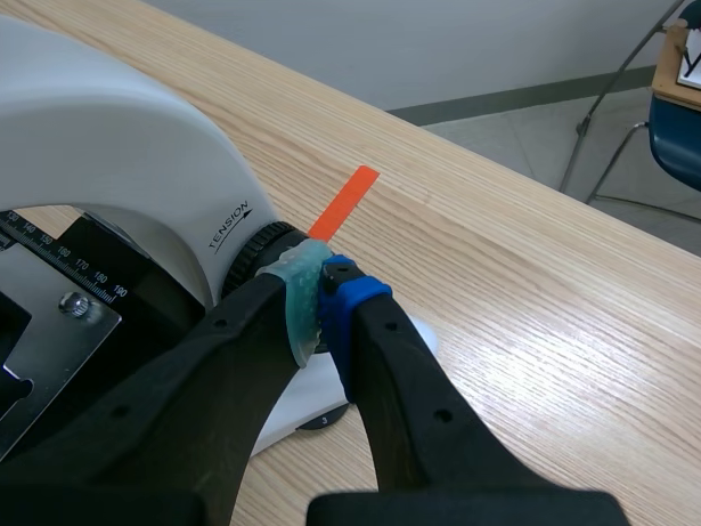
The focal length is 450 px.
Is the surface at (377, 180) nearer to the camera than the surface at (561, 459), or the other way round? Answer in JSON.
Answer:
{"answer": "surface at (561, 459)"}
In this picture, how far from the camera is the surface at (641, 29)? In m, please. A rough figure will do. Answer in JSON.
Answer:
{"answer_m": 1.14}
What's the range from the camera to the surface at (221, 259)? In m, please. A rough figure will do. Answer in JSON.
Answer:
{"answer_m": 0.20}
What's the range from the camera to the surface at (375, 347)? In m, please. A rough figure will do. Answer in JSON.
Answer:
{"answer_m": 0.09}
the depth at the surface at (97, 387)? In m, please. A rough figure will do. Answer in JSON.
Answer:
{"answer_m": 0.16}
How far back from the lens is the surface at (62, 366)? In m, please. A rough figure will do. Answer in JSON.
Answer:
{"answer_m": 0.15}
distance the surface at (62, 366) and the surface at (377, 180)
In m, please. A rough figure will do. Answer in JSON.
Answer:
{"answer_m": 0.31}
